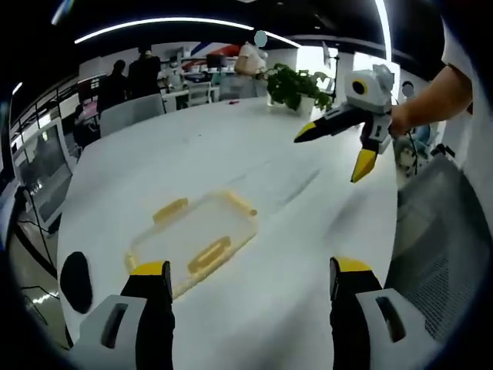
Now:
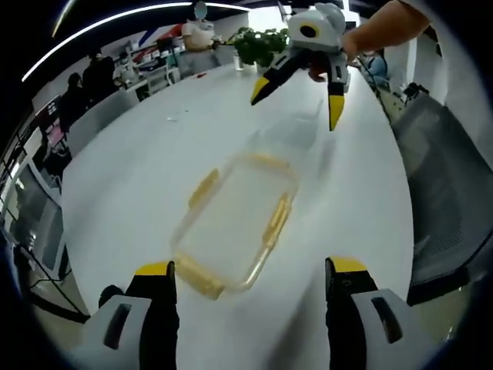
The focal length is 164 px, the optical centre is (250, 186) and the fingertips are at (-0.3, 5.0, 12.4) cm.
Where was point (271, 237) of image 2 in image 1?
[199, 270]
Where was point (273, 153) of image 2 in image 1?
[247, 197]
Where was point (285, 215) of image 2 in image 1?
[223, 257]
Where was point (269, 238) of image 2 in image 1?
[196, 270]
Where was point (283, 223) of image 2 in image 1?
[222, 263]
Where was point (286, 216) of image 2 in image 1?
[227, 259]
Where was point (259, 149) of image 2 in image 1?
[236, 191]
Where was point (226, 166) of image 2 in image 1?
[201, 196]
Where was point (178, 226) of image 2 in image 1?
[141, 233]
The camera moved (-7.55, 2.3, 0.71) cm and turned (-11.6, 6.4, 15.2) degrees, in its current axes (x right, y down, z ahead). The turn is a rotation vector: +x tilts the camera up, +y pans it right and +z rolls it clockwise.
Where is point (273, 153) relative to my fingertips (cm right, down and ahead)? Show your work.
Same point in image 1: (247, 197)
Lens distortion: small
With the camera's turn undone = (247, 197) rotated by (11.6, -6.4, -15.2) degrees = (227, 167)
Shift in x = 227 - 273 = -46 px
Pixels from centre = 227 - 250 = -23 px
Depth = (focal length * move right - pixels from centre * move ahead) / shift = (164 * (-7.55) - (-23) * 0.71) / (-46) = (-1238.2 - (-16.33)) / (-46) = -1221.87 / (-46) = 26.6 cm
Right of the camera = (x - centre x) * depth / focal length = (273 - 250) * 26.6 / 164 = 3.7 cm
Down from the camera = (y - centre y) * depth / focal length = (153 - 186) * 26.6 / 164 = -5.4 cm
Offset = (right, down, depth) - fingertips = (3.7, -5.4, 26.6) - (-0.3, 5.0, 12.4) = (4.0, -10.4, 14.2) cm
Between the fingers? no
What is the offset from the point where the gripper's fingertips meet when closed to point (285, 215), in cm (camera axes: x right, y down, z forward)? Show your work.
Same point in image 1: (223, 257)
Lens distortion: small
With the camera's turn undone = (223, 257) rotated by (11.6, -6.4, -15.2) degrees = (221, 228)
Shift in x = 221 - 285 = -64 px
Pixels from centre = 221 - 250 = -29 px
Depth = (focal length * move right - pixels from centre * move ahead) / shift = (164 * (-7.55) - (-29) * 0.71) / (-64) = (-1238.2 - (-20.59)) / (-64) = -1217.61 / (-64) = 19.0 cm
Right of the camera ~ 4.2 cm
Down from the camera ~ 3.5 cm
Offset = (right, down, depth) - fingertips = (4.2, 3.5, 19.0) - (-0.3, 5.0, 12.4) = (4.5, -1.5, 6.6) cm
Between the fingers? no
